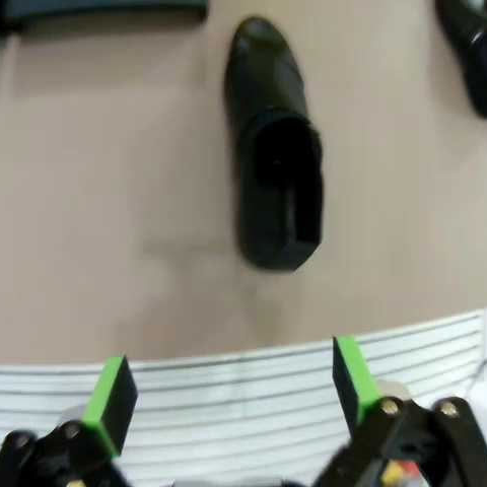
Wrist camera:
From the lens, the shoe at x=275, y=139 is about 0.30 m away.
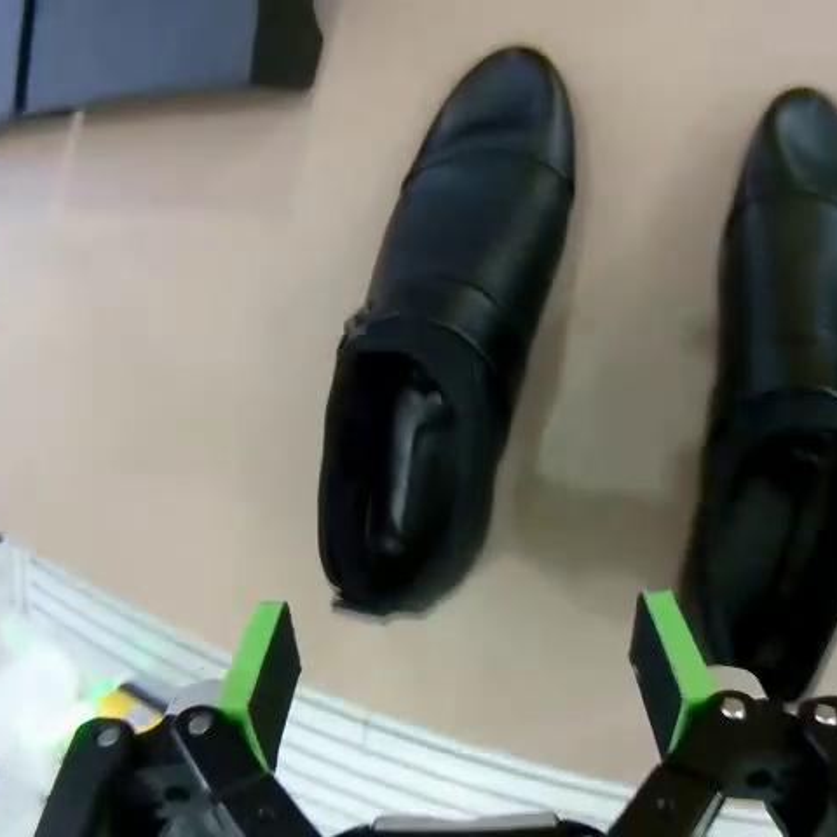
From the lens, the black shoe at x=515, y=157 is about 0.27 m away.
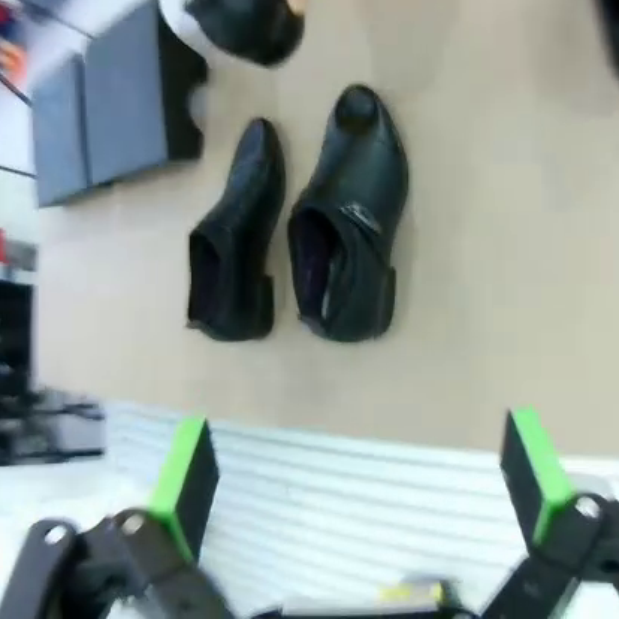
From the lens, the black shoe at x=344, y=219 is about 0.48 m away.
